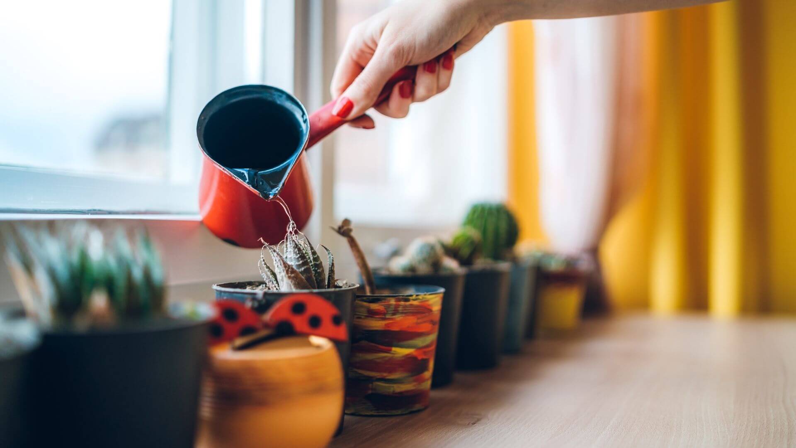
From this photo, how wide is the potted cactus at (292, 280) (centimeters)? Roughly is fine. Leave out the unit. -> 10
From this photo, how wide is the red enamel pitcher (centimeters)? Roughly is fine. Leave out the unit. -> 11
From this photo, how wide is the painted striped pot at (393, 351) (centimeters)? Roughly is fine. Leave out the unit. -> 6
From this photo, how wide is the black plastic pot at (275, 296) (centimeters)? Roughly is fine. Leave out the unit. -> 10
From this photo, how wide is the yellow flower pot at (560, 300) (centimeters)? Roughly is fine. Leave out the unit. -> 8
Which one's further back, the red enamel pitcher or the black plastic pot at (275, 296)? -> red enamel pitcher
